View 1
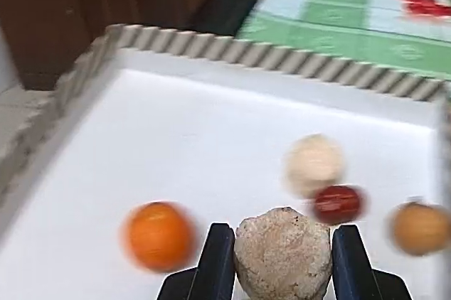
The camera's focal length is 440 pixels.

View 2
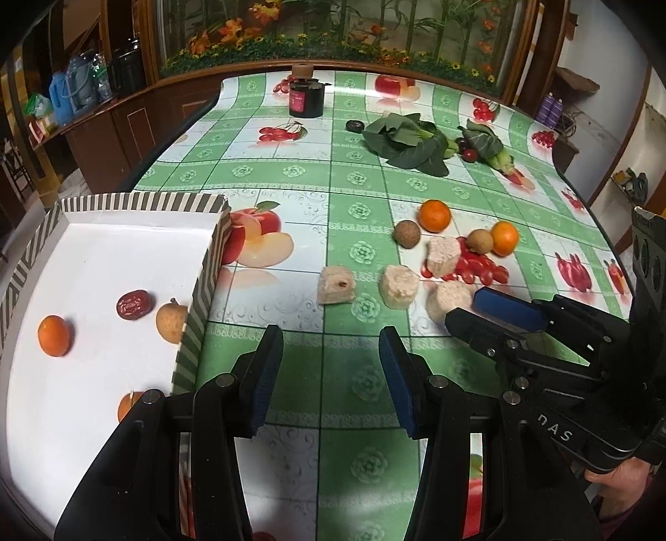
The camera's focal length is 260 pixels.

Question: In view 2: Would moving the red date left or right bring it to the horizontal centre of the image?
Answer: right

